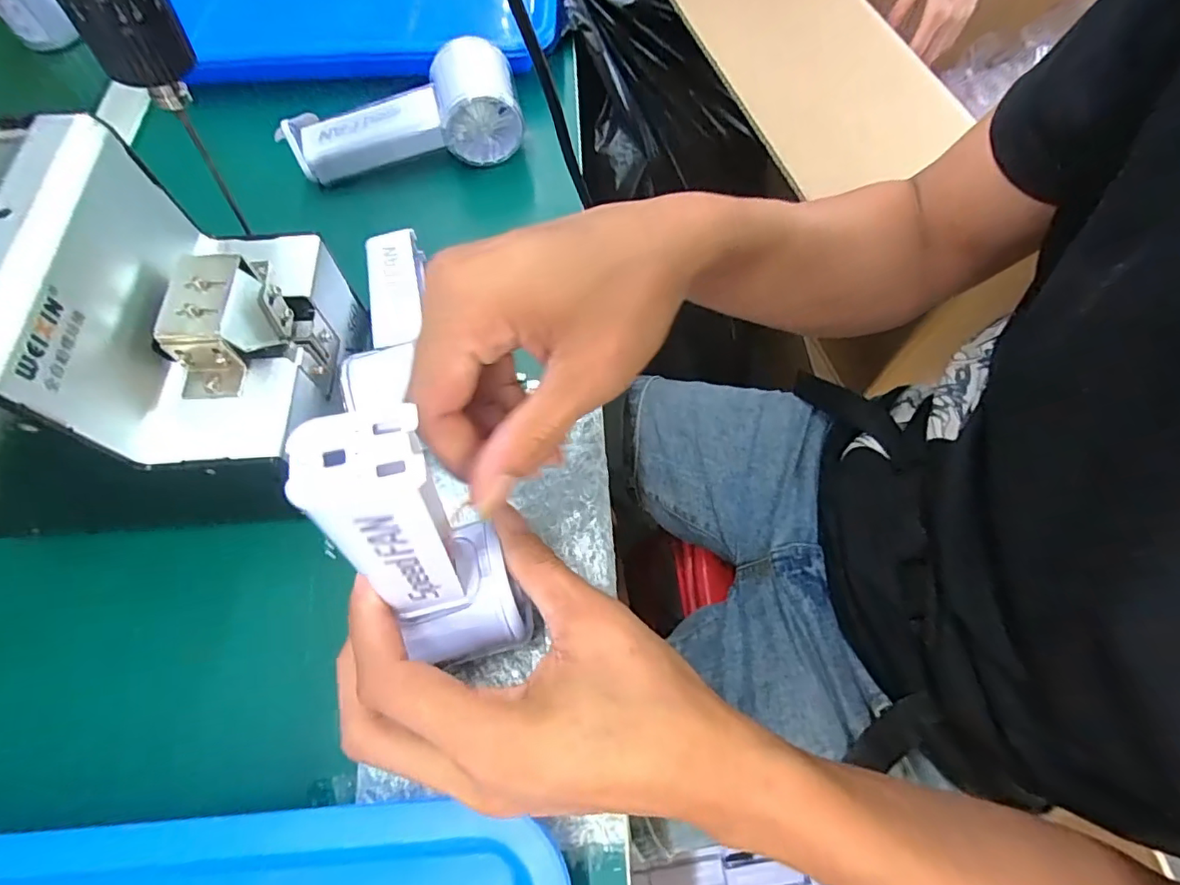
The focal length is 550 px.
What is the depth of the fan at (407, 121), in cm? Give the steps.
Opposite edges: (300, 170), (511, 70)
True size ≈ 16.1 cm
Size in pixels = √((511 - 300)² + (170 - 70)²) = 233 px
Distance from the camera = focal length · true size / size in pixels = 550 · 16.1 / 233 = 38.0 cm
